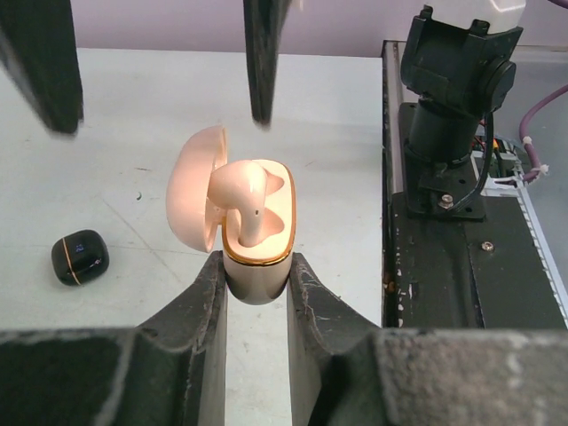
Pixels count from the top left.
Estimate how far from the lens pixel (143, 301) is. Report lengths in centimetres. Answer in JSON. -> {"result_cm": 31.1}
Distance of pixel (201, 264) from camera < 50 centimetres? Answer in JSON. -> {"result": true}
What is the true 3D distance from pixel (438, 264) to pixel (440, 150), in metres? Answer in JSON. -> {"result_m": 0.124}
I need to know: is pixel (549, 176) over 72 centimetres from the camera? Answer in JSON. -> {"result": false}
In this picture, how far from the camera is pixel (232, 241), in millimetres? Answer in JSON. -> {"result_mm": 112}
